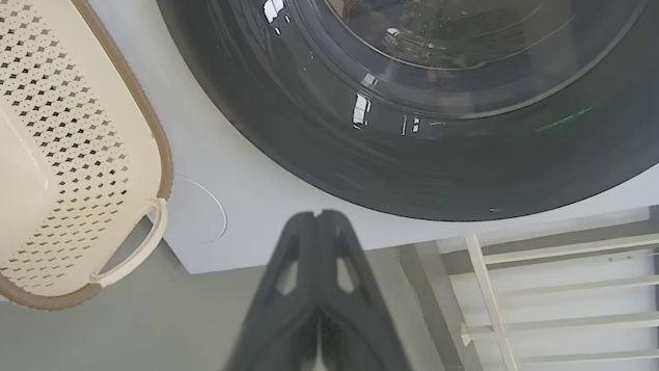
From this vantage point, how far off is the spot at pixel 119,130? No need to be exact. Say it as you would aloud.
forty-nine centimetres

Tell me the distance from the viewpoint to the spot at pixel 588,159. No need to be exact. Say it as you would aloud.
forty-one centimetres

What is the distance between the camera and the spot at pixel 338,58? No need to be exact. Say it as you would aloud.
forty-four centimetres

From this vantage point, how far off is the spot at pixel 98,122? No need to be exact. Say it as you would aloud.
forty-nine centimetres

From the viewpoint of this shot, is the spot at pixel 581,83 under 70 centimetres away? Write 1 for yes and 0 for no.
1

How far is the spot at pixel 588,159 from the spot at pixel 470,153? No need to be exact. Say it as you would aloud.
nine centimetres

